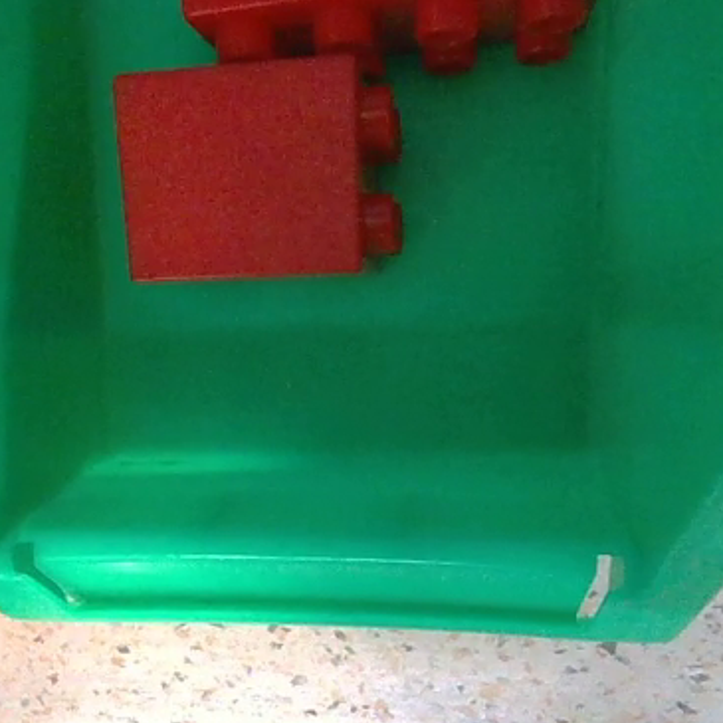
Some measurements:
Do you know how wide the red lego at (244, 159) is, in inches?
Answer:
About 1.2 inches across.
What is the maximum extent of the red lego at (244, 159), in inches?
Answer:
close to 1.9 inches
What's the distance from my viewpoint to the red lego at (244, 159), in inches?
Answer:
4.7 inches or so.
